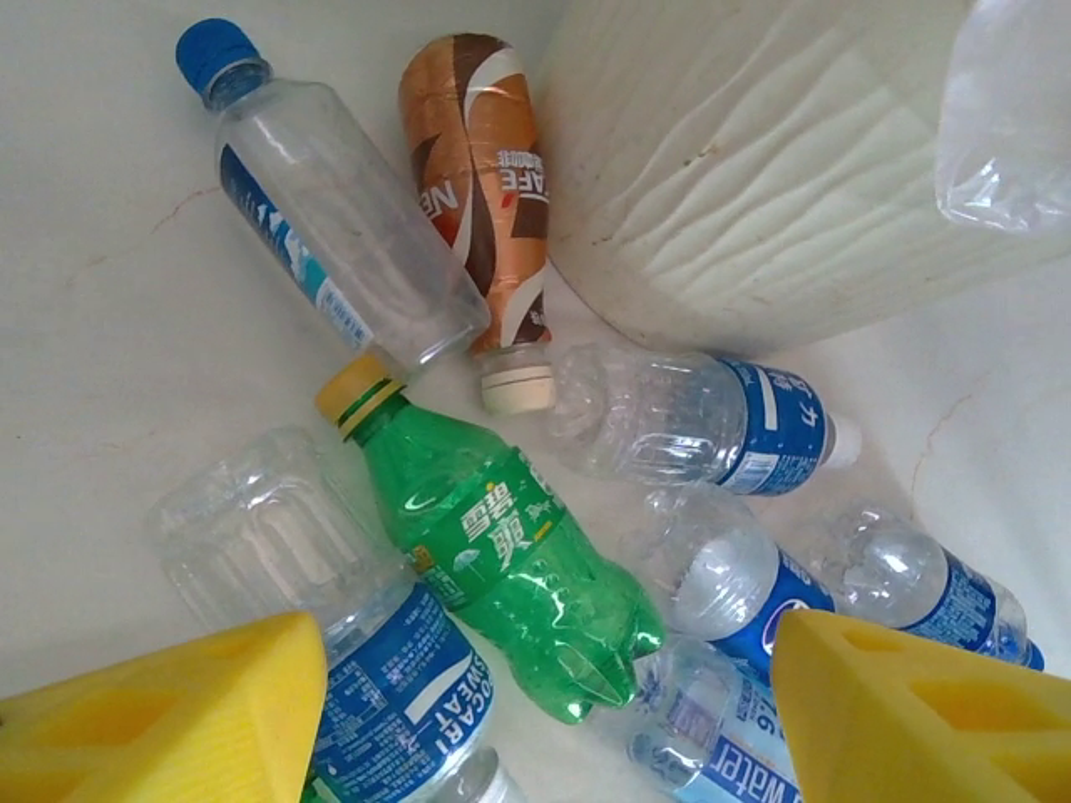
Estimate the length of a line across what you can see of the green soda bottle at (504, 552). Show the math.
True span ≈ 16.2 cm
Endpoints: (343, 372), (633, 696)
Span in the image = sqrt((633 - 343)^2 + (696 - 372)^2) = 435 px
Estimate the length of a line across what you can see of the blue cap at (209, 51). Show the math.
True span ≈ 2.9 cm
Endpoints: (181, 69), (242, 31)
Span in the image = sqrt((242 - 181)^2 + (69 - 31)^2) = 72 px
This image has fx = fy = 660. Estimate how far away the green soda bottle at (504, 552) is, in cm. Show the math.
Depth = focal length * true span / span in the image = 660 * 16.2 / 435 = 24.6 cm
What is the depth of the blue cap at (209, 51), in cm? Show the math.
Depth = focal length * true span / span in the image = 660 * 2.9 / 72 = 26.6 cm
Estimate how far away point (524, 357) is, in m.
0.29
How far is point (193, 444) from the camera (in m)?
0.25
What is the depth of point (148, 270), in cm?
26.2
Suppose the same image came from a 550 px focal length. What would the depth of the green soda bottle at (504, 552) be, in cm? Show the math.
Depth = focal length * true span / span in the image = 550 * 16.2 / 435 = 20.5 cm
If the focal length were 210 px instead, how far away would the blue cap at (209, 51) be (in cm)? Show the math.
Depth = focal length * true span / span in the image = 210 * 2.9 / 72 = 8.5 cm
